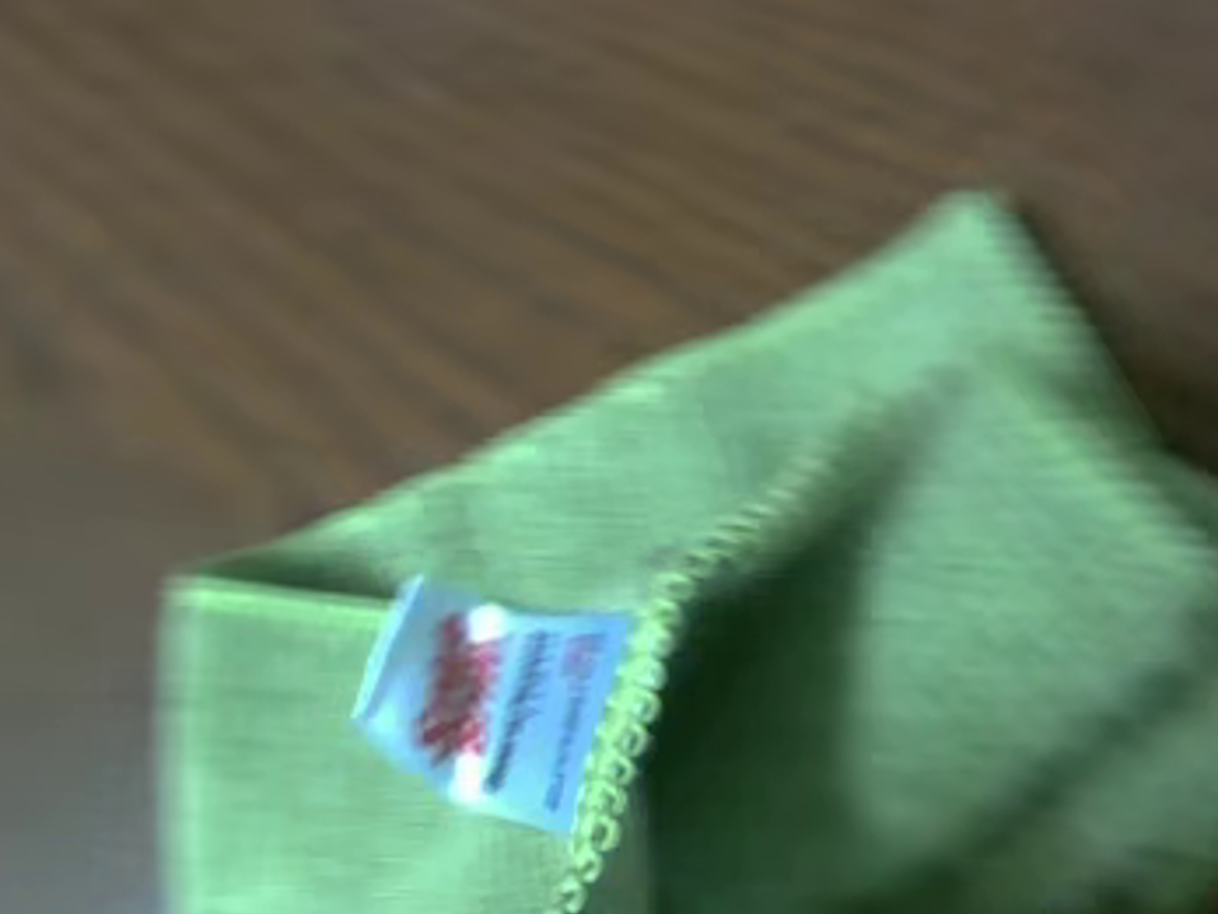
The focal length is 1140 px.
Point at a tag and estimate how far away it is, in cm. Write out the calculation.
Location: (484, 691)
Opposite edges: (453, 799), (509, 611)
Apparent span = √((509 − 453)² + (799 − 611)²) = 196 px
True span ≈ 3.1 cm
Distance = focal length × true span / apparent span = 1140 × 3.1 / 196 = 18.0 cm
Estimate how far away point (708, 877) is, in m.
0.161
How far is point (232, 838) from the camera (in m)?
0.195
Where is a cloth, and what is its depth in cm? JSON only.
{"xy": [999, 642], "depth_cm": 15.2}
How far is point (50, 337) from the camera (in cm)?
23.4
